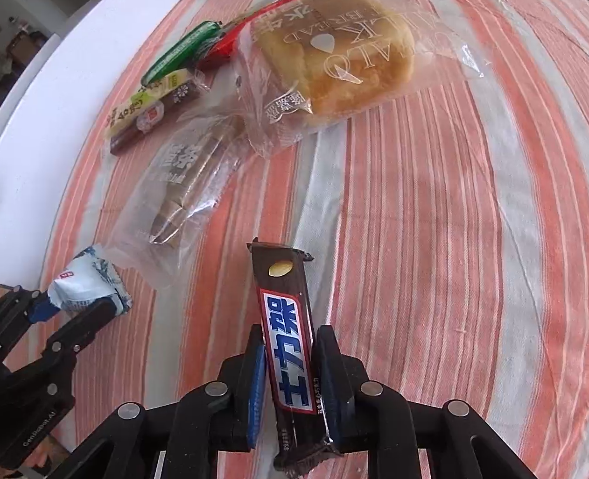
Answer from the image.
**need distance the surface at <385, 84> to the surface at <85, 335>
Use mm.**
212 millimeters

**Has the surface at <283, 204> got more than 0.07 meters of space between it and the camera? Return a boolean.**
True

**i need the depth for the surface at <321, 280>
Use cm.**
13.3 centimeters

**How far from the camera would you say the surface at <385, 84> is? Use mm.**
122 millimeters

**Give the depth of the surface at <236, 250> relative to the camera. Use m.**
0.150 meters

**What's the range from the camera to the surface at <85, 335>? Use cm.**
12.9 centimeters

